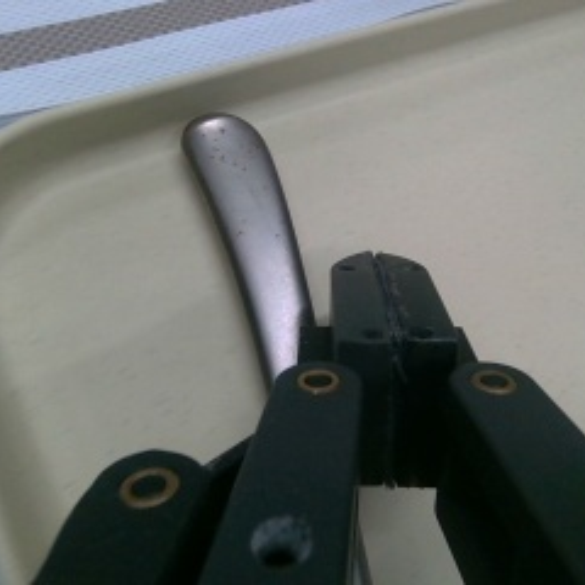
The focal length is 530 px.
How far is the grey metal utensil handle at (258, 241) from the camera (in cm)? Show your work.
Actual size: about 1.6 cm
Opposite edges: (227, 253), (294, 229)
Size in pixels = sqrt((294 - 227)^2 + (253 - 229)^2) = 71 px
Distance = focal length * actual size / size in pixels = 530 * 1.6 / 71 = 11.9 cm
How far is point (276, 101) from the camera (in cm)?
13.0
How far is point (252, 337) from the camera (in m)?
0.108
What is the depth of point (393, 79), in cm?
14.3
